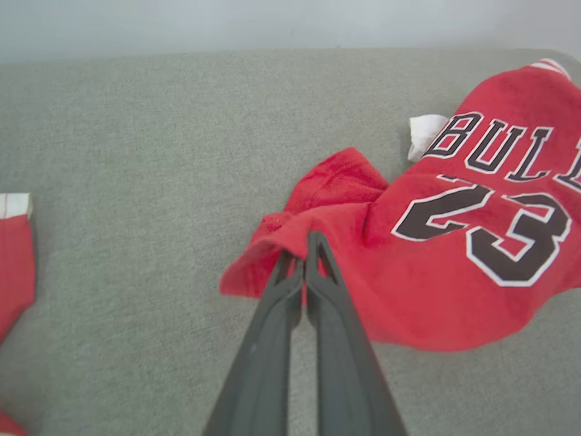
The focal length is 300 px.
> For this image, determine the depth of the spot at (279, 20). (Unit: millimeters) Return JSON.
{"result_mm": 430}
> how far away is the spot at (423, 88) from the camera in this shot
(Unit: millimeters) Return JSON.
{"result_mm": 326}
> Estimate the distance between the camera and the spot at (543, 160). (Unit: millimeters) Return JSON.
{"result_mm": 209}
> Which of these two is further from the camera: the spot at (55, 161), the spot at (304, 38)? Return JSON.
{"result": "spot at (304, 38)"}
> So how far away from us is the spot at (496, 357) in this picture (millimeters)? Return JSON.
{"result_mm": 204}
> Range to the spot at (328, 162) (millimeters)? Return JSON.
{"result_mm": 232}
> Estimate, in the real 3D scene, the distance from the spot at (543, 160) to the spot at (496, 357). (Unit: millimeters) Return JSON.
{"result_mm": 149}
